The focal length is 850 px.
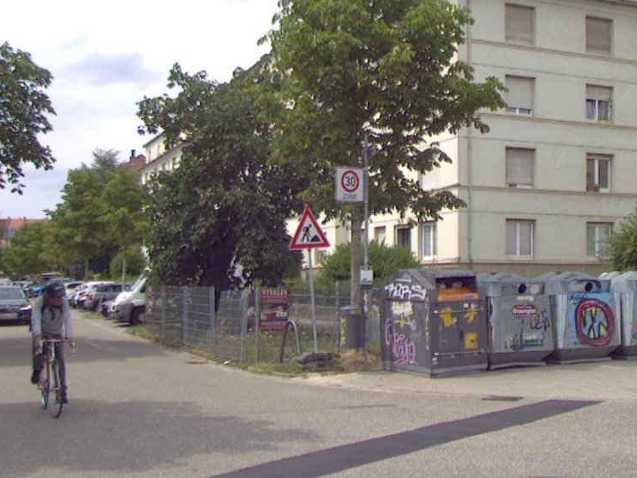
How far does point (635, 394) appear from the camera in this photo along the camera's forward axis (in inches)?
459

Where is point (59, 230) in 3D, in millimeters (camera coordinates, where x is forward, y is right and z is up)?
(49964, -15380, 467)

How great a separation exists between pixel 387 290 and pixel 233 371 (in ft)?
10.9

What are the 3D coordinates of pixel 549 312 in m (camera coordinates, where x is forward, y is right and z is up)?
(15.17, 4.14, -1.27)

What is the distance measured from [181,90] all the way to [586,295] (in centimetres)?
1168

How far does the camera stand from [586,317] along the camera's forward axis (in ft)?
50.8

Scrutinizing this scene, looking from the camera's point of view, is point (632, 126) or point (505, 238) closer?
point (505, 238)

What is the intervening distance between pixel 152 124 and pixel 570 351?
516 inches

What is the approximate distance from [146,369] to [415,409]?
23.7 feet

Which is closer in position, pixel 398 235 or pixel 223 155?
pixel 223 155

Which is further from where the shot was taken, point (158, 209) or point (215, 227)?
point (158, 209)

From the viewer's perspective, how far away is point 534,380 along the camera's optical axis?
1319cm

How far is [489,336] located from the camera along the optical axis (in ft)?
48.1

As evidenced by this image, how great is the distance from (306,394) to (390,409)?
76.2 inches

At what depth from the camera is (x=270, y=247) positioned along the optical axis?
23142 millimetres

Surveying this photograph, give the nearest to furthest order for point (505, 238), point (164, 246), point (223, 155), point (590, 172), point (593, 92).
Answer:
point (223, 155), point (164, 246), point (505, 238), point (593, 92), point (590, 172)

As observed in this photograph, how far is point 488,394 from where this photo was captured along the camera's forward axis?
39.3ft

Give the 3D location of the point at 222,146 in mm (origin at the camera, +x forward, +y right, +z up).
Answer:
(21945, -2497, 2308)

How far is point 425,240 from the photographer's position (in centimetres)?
3816

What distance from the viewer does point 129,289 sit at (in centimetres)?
3187

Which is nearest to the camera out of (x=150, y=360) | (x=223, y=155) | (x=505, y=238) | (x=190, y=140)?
(x=150, y=360)

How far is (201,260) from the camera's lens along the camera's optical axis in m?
24.5

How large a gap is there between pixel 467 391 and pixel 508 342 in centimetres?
279
